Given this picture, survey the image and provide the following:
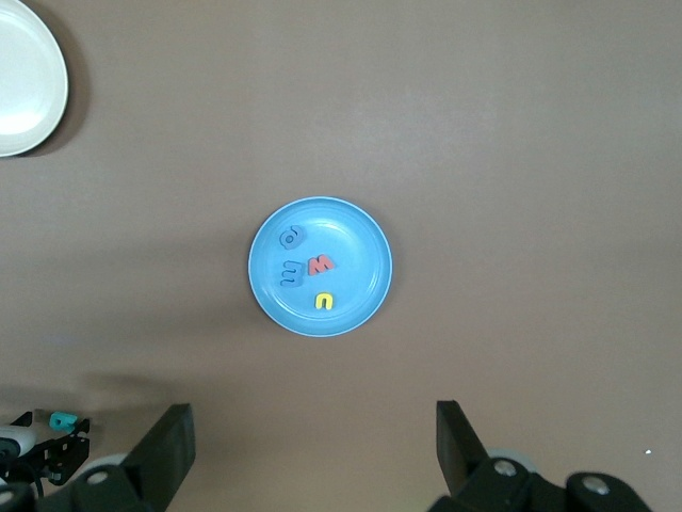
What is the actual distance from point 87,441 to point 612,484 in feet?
2.196

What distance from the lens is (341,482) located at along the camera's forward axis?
65.2cm

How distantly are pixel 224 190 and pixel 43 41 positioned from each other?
0.286 meters

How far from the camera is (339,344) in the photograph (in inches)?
24.16

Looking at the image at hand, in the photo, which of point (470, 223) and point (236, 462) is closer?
point (470, 223)

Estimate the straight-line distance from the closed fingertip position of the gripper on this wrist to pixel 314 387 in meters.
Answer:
0.481

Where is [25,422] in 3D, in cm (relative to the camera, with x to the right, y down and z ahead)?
(-45.5, 23.6, 58.4)

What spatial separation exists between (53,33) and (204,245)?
327mm

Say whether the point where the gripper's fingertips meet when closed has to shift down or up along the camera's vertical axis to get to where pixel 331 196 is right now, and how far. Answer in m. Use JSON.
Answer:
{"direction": "up", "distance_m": 0.145}

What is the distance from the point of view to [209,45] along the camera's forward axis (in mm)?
535

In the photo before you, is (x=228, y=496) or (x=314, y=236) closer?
(x=314, y=236)

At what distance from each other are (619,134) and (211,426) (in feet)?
2.416

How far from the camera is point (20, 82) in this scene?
0.528 m

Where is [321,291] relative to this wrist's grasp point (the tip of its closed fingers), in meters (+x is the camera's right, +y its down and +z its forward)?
(-0.021, -0.011, 0.429)

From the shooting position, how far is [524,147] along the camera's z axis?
1.898 ft

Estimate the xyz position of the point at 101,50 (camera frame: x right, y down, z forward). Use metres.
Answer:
(-0.313, -0.269, 0.530)

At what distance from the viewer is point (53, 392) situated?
1.979ft

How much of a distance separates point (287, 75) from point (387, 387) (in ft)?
1.544

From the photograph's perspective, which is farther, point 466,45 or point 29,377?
point 29,377

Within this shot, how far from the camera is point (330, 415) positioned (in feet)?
2.074

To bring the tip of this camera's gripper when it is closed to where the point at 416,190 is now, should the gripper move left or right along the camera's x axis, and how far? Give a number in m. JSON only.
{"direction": "right", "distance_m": 0.113}

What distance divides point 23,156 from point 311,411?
0.536 meters

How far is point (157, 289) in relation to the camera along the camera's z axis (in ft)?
1.921

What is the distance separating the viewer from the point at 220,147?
1.828 ft

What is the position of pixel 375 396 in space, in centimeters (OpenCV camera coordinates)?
(4.9, 21.2, 63.1)
